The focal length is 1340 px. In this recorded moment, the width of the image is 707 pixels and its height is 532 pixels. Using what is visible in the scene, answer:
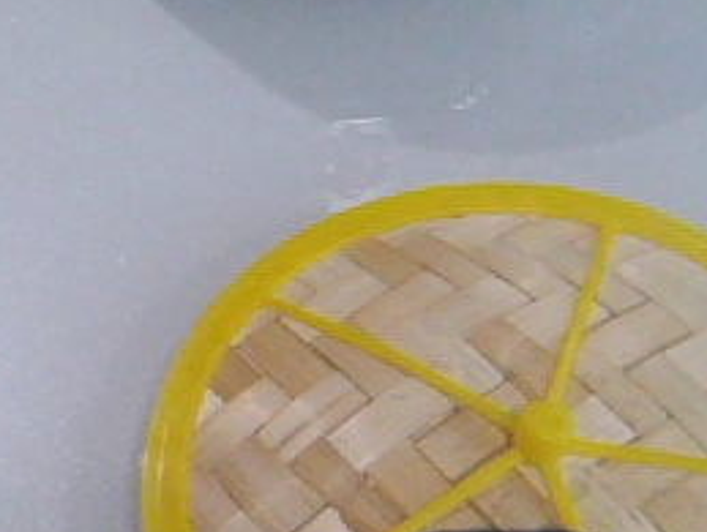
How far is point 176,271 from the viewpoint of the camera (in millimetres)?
452

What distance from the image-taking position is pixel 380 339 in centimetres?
40.4

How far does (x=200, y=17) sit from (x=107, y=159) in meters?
0.079

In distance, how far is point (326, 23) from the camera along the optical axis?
52.5 centimetres

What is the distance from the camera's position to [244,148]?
486 mm

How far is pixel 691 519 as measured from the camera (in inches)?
14.74

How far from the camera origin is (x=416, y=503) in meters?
0.369

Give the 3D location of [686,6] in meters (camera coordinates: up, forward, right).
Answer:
(0.099, 0.539, 0.126)

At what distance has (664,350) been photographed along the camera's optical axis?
40.8 centimetres

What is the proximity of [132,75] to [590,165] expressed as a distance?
0.170m

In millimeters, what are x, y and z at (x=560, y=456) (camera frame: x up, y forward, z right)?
(-52, 375, 55)

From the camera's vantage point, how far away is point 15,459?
40.7 centimetres

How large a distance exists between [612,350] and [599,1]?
18.6 cm

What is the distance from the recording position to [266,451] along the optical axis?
15.17 inches

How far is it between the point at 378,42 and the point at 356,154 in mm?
57

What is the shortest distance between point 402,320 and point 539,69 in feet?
0.488

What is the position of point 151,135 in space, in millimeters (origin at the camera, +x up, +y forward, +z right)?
(48, 486, -74)

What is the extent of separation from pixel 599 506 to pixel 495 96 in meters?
0.186
